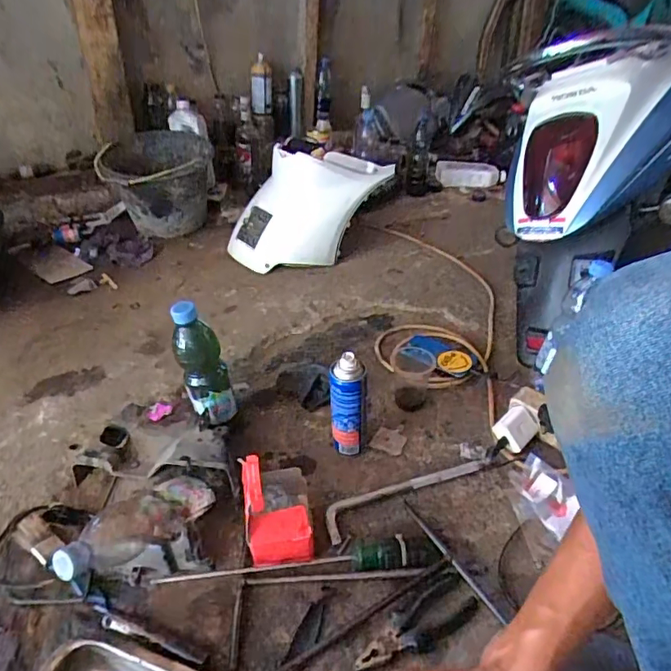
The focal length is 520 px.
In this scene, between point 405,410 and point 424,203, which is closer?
point 405,410

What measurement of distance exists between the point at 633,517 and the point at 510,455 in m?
0.514

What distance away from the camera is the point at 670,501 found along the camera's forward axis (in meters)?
0.249

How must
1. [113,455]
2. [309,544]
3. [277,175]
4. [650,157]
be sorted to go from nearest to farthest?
[309,544], [113,455], [650,157], [277,175]

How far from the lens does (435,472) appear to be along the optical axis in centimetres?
75.6

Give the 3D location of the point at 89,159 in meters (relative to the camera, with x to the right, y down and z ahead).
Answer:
(-0.696, -0.498, 1.474)

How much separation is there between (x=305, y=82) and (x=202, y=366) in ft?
3.960

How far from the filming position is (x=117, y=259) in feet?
4.317

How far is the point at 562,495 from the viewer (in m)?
0.703

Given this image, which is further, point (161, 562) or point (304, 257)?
point (304, 257)

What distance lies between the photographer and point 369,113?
1628 millimetres

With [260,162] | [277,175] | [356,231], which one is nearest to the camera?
[277,175]

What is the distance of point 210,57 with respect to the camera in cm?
156.3

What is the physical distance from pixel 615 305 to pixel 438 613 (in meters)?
0.482

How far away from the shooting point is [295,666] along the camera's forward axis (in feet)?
1.851

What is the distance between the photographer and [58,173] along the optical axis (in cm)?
144.8

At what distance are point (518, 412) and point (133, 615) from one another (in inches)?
23.22

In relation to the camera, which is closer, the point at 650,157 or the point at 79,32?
the point at 650,157

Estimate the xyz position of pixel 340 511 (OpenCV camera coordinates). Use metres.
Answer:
(0.007, 0.240, 0.711)

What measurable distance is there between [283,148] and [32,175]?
0.753m

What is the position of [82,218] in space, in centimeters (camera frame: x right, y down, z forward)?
(-69.9, -32.4, 144.1)

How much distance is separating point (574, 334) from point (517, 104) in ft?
5.326

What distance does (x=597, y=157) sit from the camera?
32.84 inches
